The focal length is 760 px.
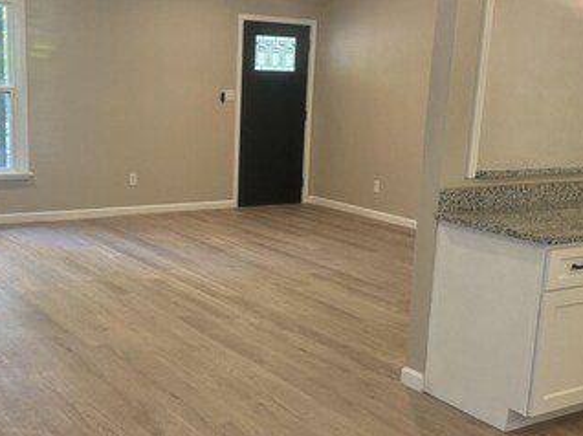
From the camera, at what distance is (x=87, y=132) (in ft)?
24.3

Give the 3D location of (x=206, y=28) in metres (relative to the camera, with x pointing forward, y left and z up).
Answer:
(8.04, 0.91, 2.01)

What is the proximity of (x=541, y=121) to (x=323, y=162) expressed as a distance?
15.5ft

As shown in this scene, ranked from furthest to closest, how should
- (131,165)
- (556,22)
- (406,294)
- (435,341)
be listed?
1. (131,165)
2. (406,294)
3. (556,22)
4. (435,341)

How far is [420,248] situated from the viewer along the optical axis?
357 centimetres

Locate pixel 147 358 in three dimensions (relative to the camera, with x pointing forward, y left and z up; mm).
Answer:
(3825, 737, -717)

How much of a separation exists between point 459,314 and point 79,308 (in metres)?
2.36

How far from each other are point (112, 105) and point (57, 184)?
965 millimetres

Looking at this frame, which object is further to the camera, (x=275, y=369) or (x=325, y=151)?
(x=325, y=151)

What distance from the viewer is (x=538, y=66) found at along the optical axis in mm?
4175

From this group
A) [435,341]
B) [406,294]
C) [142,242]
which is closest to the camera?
[435,341]

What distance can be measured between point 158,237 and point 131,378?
3340 millimetres

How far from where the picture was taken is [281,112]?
870cm

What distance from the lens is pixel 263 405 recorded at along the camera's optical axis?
11.0 feet

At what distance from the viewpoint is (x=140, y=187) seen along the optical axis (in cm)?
788

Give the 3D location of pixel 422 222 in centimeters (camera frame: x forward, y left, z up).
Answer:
(355, -60, -2)

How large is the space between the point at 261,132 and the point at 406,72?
1.85 meters

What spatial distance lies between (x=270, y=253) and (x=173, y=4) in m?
3.06

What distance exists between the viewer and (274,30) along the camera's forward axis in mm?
8501

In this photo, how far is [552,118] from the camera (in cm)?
424

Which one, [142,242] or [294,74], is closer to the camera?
[142,242]

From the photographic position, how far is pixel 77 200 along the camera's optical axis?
7493mm

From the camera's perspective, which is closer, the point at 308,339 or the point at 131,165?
the point at 308,339
